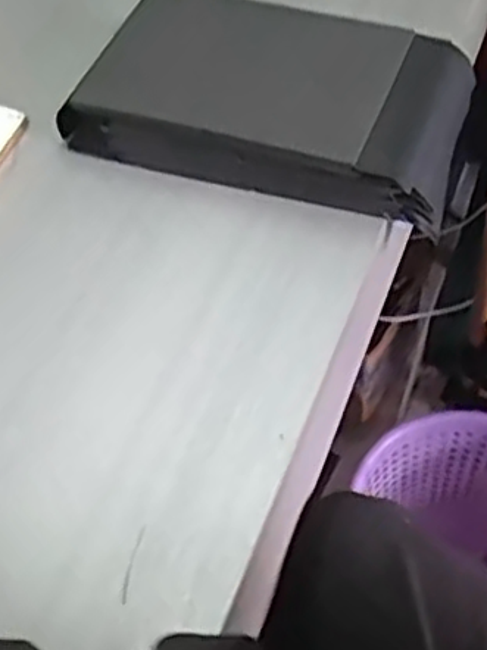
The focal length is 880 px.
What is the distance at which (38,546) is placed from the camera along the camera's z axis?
0.486 m

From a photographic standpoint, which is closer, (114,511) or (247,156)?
(114,511)

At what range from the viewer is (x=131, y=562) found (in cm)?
48.0

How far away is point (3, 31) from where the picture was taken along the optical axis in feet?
2.953

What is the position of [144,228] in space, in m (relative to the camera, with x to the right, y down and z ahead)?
(-0.071, -0.069, 0.635)

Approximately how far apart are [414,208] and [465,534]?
28.27 inches

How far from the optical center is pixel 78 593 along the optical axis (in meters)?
0.467

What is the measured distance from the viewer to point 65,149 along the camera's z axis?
26.64 inches

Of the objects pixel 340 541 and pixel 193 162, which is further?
pixel 193 162

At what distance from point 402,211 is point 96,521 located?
0.963 feet

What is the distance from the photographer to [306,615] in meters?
0.551

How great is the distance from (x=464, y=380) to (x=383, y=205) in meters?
0.470

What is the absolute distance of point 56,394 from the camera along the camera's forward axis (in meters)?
0.565

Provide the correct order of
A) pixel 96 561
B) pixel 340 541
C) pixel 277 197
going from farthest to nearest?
1. pixel 277 197
2. pixel 340 541
3. pixel 96 561

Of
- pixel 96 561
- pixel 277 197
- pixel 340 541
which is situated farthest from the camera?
pixel 277 197

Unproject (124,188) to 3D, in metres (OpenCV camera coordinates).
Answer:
(-0.088, -0.100, 0.655)

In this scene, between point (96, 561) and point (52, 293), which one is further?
point (52, 293)

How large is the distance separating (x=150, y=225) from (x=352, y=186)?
5.80 inches

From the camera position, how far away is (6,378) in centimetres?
56.9

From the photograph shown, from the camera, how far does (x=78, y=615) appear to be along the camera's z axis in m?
0.458

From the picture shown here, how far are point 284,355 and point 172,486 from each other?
0.370 ft

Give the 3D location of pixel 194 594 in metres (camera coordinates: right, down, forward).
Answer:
(-0.026, 0.143, 0.463)

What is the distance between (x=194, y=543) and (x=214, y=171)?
27.8 cm
